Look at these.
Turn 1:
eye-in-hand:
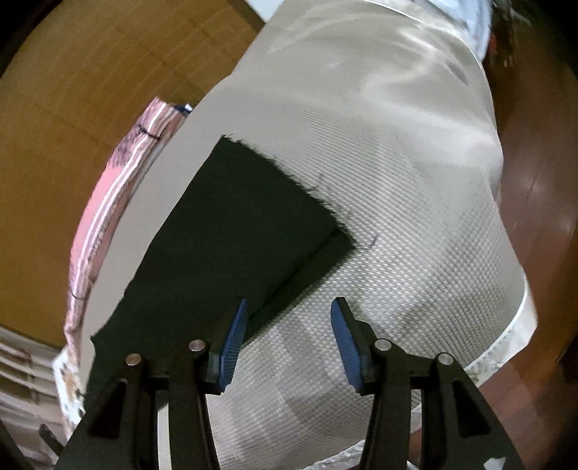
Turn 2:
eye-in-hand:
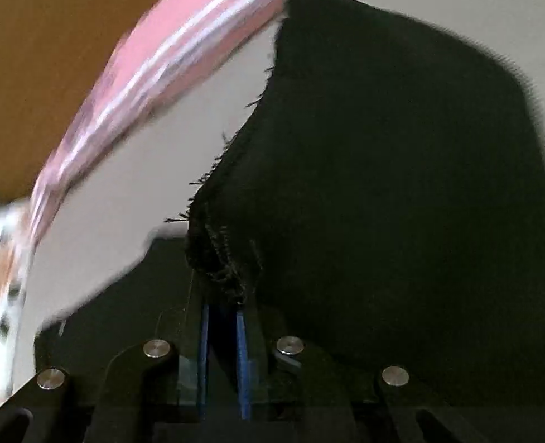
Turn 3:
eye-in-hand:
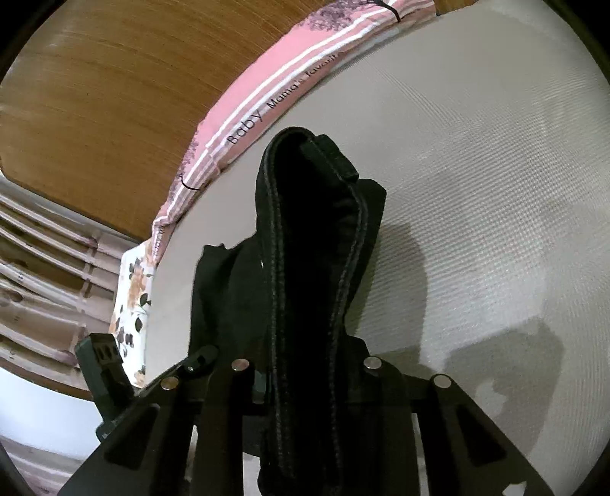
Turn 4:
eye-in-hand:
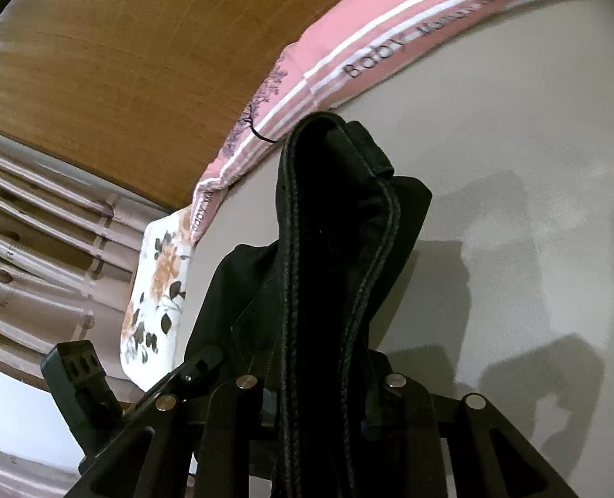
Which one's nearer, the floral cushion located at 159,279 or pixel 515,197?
pixel 515,197
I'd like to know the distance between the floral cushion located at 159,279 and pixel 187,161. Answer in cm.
39.6
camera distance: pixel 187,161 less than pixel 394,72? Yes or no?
no
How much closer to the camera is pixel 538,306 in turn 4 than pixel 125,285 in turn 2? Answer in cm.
25.1
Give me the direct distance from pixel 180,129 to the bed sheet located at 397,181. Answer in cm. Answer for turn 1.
49.0
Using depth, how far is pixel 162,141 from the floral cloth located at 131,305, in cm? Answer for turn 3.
61.3
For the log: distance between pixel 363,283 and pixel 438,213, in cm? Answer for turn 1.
6.7
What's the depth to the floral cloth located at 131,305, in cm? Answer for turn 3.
72.7
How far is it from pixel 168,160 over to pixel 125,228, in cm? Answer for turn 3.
63.6
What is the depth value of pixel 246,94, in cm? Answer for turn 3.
36.0
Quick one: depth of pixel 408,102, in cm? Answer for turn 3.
19.6
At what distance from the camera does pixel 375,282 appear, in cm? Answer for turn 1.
12.7
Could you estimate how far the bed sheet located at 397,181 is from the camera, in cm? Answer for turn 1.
13.9
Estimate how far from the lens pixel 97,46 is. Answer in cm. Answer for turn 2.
56.7
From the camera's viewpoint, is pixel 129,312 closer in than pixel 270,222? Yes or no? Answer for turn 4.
no
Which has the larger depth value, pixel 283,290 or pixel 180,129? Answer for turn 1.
pixel 180,129
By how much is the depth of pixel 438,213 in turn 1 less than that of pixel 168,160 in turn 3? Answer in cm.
55.3
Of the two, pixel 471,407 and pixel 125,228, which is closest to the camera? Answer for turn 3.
pixel 471,407
